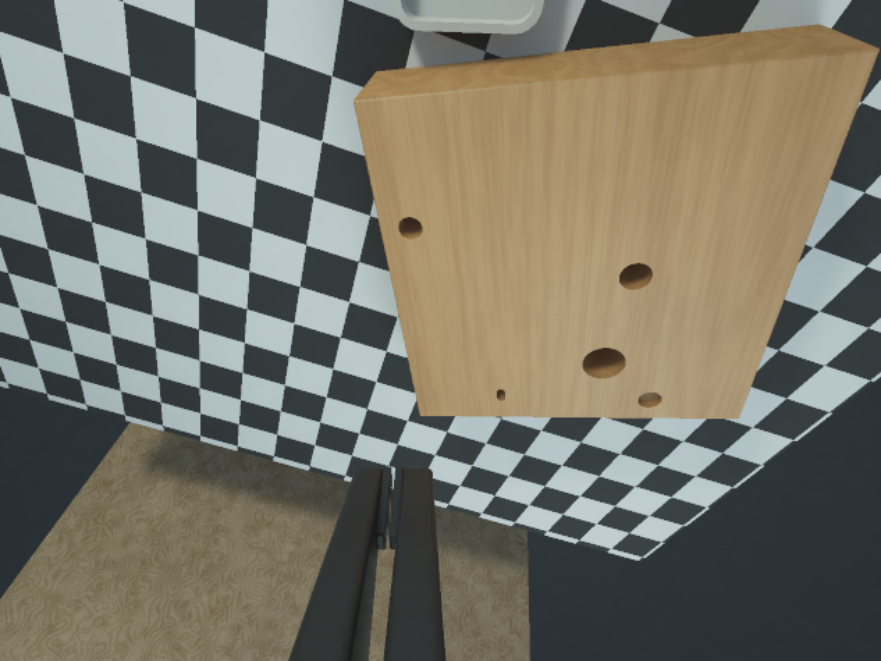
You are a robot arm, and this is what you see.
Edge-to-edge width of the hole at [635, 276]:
0.013 m
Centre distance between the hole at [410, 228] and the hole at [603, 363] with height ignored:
0.111 m
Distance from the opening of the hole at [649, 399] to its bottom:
0.004 m
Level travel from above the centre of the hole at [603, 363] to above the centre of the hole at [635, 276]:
0.049 m
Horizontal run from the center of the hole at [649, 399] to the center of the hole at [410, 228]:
0.146 m
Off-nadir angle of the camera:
40 degrees
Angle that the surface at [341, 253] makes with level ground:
0 degrees
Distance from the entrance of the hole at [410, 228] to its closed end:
0.013 m
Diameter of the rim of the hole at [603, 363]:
0.020 m
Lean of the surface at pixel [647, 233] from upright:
90 degrees
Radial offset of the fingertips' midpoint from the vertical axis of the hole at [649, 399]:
0.137 m
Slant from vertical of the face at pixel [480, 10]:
90 degrees
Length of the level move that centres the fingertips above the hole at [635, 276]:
0.080 m
